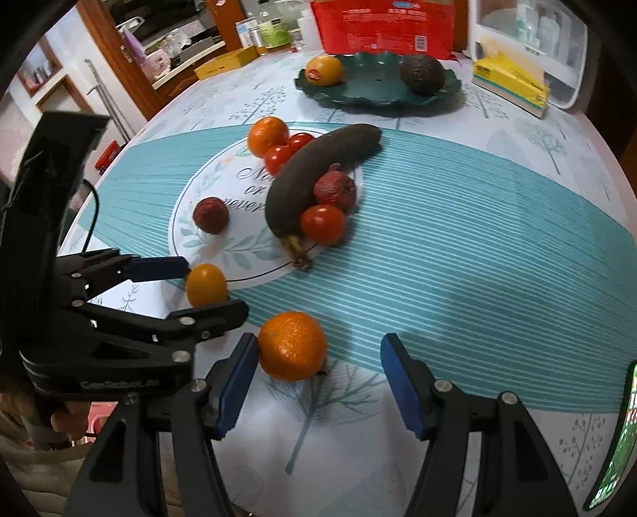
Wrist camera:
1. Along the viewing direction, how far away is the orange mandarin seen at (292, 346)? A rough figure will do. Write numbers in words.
Eleven centimetres
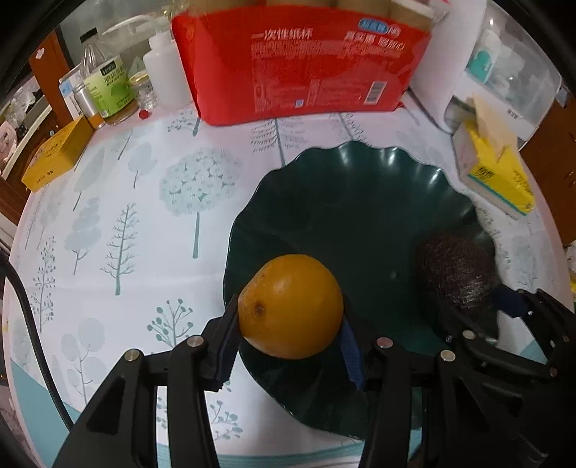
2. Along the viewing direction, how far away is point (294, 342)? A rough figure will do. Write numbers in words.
Nine centimetres
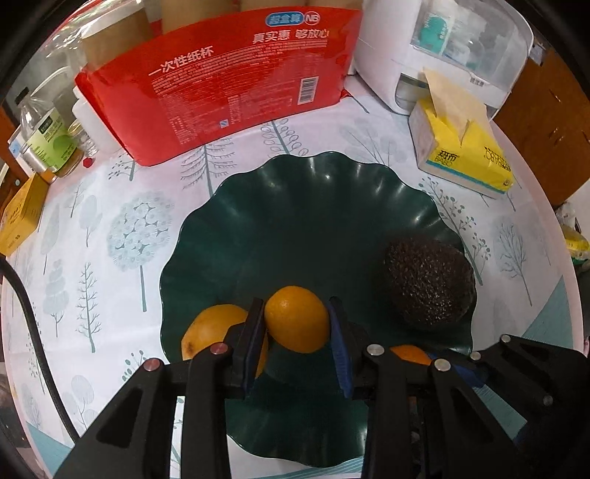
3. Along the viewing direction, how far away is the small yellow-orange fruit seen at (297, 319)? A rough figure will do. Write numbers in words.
Ten centimetres
